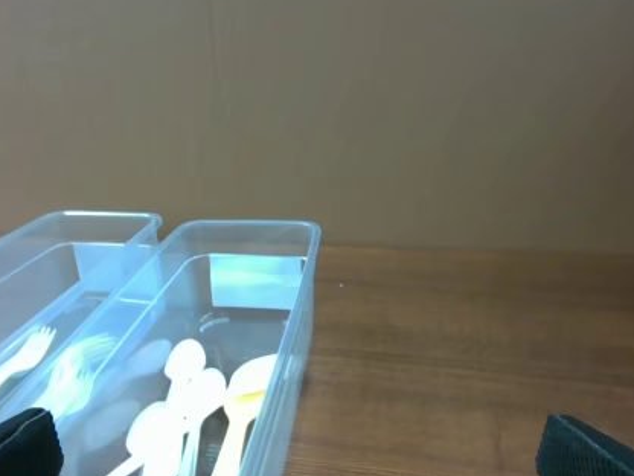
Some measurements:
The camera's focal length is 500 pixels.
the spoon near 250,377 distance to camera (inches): 15.1
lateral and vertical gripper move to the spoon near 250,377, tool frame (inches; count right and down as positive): [-1.5, 6.9]
